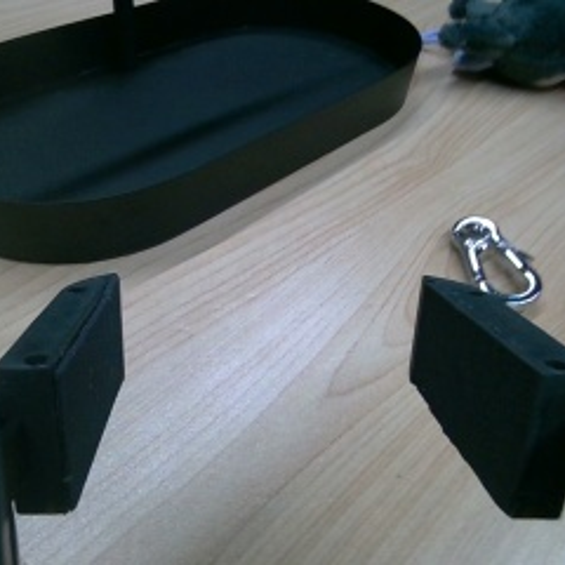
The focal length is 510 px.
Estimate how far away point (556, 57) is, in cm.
30.1
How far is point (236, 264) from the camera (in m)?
0.21
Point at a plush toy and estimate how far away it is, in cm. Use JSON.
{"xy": [542, 41], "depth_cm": 29.8}
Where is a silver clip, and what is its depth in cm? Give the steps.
Pixel: (476, 238)
Endpoints: (455, 224), (530, 299)
Size in pixels = sqrt((530 - 455)^2 + (299 - 224)^2) = 106 px
Real size ≈ 4.2 cm
Depth = focal length * real size / size in pixels = 510 * 4.2 / 106 = 20.2 cm
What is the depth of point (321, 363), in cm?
17.4
